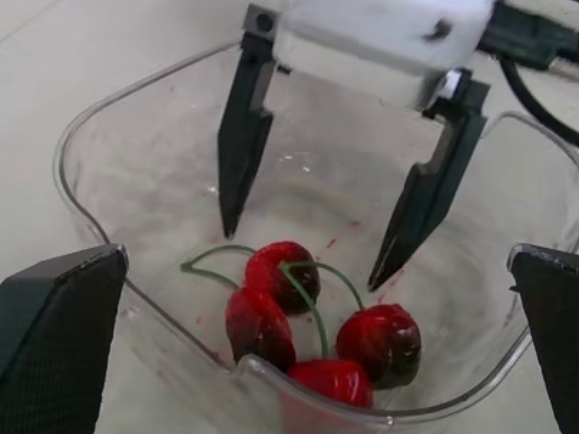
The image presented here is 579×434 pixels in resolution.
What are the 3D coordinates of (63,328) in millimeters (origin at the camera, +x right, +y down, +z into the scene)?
(-29, 14, 72)

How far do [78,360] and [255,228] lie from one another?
181 millimetres

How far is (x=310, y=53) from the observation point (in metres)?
0.134

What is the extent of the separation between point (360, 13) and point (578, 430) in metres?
0.088

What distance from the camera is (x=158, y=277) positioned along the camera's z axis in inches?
9.05

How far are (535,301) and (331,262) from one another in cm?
15.4

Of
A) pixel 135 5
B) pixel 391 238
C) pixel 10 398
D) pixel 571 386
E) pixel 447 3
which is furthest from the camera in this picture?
pixel 135 5

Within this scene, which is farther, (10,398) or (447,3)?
(447,3)

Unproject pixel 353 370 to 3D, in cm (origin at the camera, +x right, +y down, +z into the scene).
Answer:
(2.1, 5.1, 18.6)

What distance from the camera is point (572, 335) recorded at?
82 millimetres

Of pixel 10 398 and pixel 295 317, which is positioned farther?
pixel 295 317

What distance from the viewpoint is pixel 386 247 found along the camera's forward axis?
22.0 cm

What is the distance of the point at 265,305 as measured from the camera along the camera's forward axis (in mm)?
197

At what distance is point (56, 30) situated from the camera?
360 millimetres

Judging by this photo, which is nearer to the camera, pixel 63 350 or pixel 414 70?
pixel 63 350

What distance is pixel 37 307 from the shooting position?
0.068 m

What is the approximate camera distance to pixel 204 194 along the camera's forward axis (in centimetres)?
26.5

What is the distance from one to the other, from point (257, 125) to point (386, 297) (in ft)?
0.296

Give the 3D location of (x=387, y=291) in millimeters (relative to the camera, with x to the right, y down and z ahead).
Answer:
(41, 32, 241)

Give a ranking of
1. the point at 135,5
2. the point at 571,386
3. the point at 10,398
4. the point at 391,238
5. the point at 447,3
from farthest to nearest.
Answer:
the point at 135,5 > the point at 391,238 > the point at 447,3 > the point at 571,386 > the point at 10,398

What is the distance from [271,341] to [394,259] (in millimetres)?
59

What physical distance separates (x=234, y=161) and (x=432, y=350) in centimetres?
10.9

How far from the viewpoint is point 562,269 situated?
87 mm
